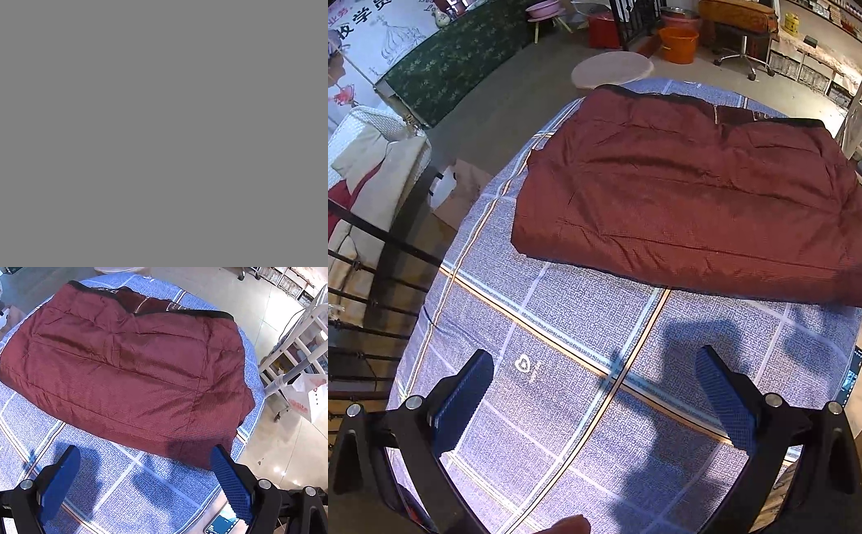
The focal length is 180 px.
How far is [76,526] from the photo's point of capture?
0.258 meters

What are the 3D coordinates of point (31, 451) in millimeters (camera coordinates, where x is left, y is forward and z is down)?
(276, 301, 110)

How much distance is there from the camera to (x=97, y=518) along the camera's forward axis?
0.886ft

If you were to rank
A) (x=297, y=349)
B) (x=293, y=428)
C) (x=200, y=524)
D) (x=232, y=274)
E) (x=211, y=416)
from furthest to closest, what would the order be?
(x=232, y=274) > (x=293, y=428) > (x=297, y=349) > (x=200, y=524) > (x=211, y=416)

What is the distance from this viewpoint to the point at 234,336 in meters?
0.313

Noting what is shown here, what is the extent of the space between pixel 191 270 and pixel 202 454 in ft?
6.032

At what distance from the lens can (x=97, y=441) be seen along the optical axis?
318 millimetres

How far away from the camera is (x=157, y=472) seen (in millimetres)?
301

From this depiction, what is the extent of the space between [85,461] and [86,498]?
2.83 inches

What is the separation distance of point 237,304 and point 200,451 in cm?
155.8

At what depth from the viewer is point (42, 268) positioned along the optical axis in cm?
118.1

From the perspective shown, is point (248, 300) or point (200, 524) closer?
point (200, 524)

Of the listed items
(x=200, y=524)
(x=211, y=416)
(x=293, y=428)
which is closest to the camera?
(x=211, y=416)

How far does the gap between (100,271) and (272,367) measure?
101.9 centimetres

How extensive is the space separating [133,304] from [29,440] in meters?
0.377

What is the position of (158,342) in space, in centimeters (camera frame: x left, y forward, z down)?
(0.8, 29.0, -9.5)

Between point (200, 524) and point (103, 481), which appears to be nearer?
point (103, 481)

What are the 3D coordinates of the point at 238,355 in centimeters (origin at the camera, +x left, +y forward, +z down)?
(-13.4, 30.0, -7.9)

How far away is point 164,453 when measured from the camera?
0.876ft

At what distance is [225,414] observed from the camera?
25.6 cm

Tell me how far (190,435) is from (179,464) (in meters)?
0.081

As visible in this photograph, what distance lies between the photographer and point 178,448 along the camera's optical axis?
0.260 metres
